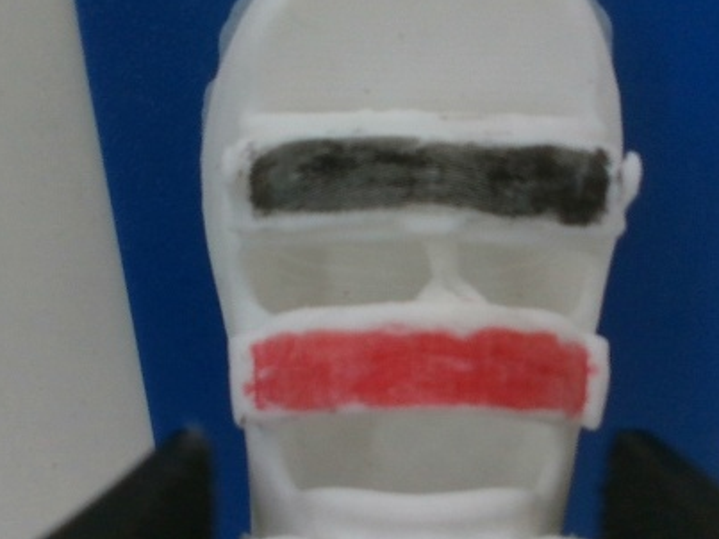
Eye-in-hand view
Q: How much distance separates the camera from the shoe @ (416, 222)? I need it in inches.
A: 3.3 in
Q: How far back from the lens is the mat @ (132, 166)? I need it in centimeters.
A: 11.8 cm
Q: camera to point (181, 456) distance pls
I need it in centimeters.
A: 10.3 cm
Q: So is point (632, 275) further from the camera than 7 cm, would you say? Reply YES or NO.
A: YES
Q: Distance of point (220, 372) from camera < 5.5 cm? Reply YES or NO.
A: NO
